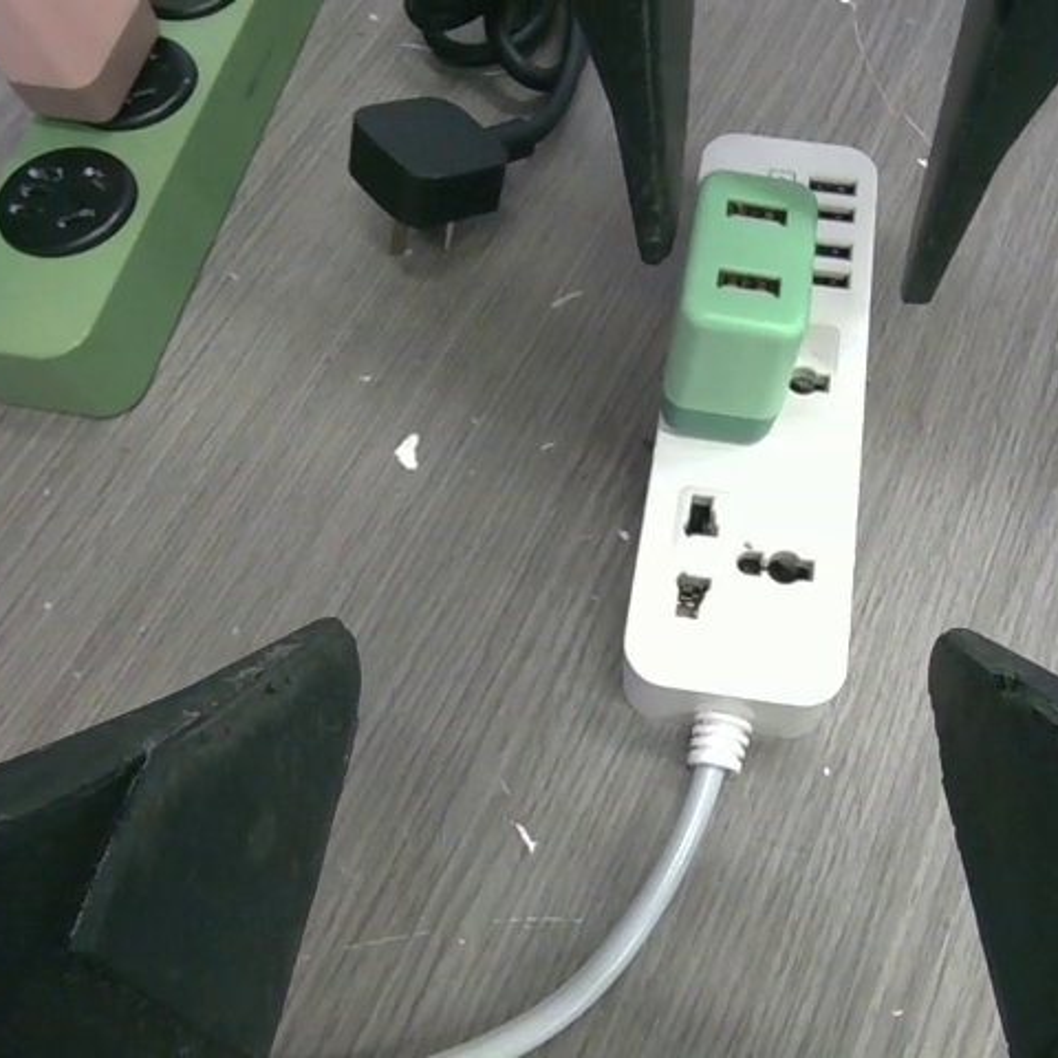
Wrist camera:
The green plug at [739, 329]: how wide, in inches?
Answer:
~1.0 inches
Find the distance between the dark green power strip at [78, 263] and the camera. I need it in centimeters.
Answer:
~24.5 centimeters
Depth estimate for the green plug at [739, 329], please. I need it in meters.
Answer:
~0.185 meters
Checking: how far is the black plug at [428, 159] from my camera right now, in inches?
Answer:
~9.7 inches
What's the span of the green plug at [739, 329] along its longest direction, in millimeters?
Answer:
~57 millimeters
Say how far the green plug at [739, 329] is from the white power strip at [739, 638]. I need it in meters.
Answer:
~0.065 meters
